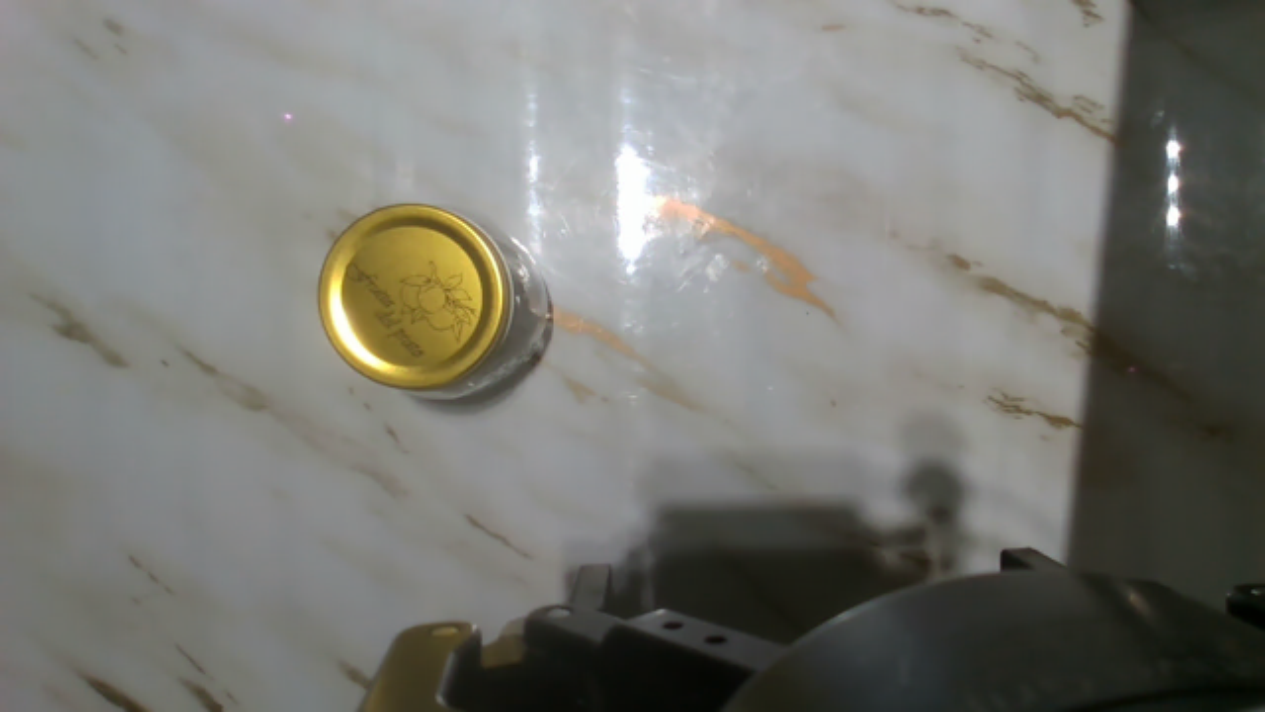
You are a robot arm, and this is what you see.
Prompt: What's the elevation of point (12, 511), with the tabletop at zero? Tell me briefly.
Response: Relative to the tabletop, the height of point (12, 511) is 0.0 cm.

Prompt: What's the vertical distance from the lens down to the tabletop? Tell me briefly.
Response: The camera is 42.7 cm above the tabletop.

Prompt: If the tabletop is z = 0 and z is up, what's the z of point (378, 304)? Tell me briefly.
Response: Measured up from the tabletop, point (378, 304) is at 9.0 cm.

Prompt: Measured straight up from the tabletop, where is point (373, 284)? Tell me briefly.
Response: Point (373, 284) is 9.0 cm above the tabletop.

